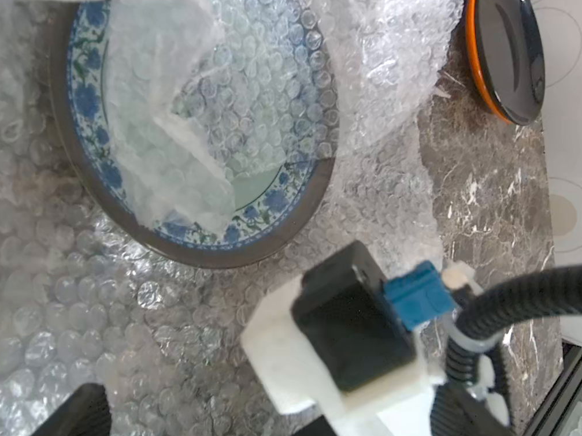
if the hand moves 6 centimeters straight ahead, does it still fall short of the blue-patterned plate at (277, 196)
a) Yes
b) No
a)
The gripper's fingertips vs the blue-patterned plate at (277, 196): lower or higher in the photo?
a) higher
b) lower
b)
